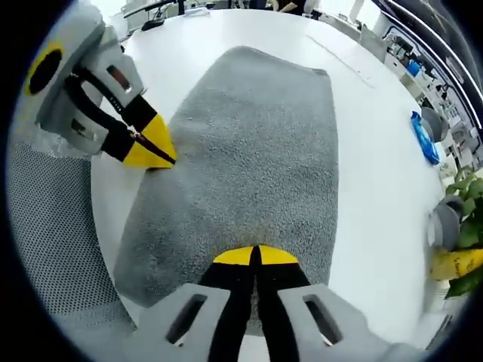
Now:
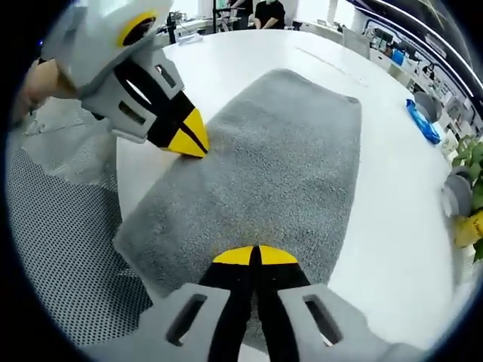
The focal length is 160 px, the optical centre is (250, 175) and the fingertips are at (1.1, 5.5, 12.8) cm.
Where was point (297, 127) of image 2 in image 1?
[268, 111]
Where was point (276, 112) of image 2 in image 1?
[243, 97]
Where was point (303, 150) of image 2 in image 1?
[279, 136]
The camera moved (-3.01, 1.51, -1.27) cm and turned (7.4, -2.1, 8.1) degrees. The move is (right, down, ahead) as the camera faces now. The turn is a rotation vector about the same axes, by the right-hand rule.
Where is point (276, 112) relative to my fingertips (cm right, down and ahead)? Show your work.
Match in image 1: (243, 97)
Lens distortion: too large to triangulate
Depth ≈ 18.9 cm
Right of the camera ≈ 3.3 cm
Down from the camera ≈ -8.0 cm
From the fingertips = (right, down, depth) - fingertips = (3.3, -8.0, 18.9) - (1.1, 5.5, 12.8) = (2.2, -13.5, 6.1) cm
Between the fingers? no
